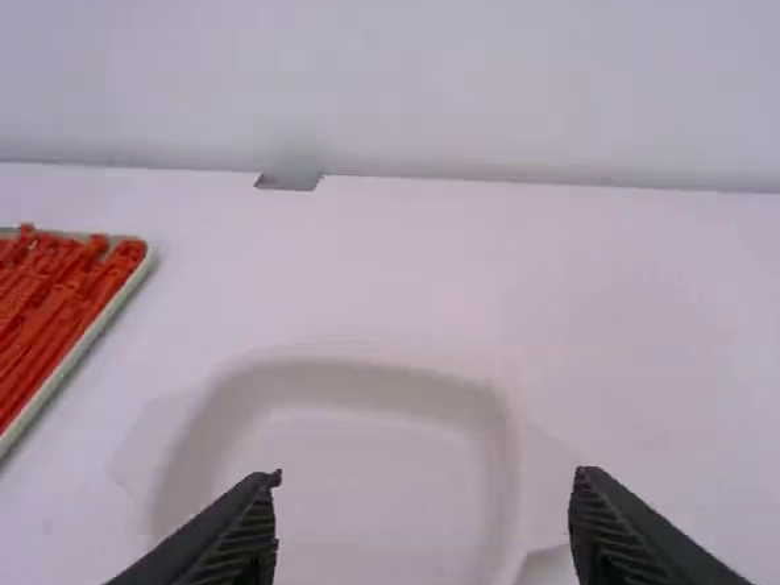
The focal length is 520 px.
Input: Please find the distance between the empty white dish at (348, 474) and the gripper's fingertips. A rough figure will do.
Output: 9 inches
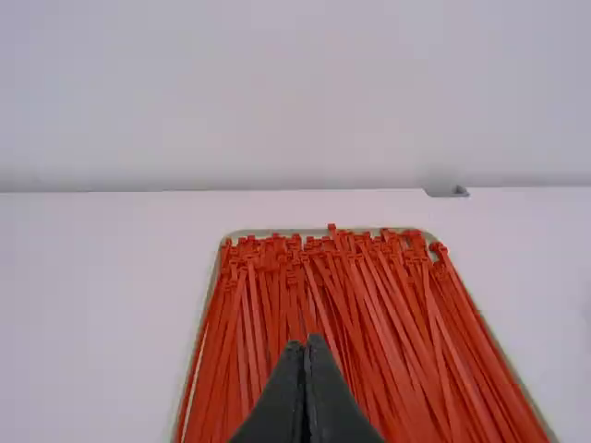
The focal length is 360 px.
Input: Please find the distance between the tray at (268, 231) and the gripper's fingertips. A rough figure will do.
Output: 14 inches
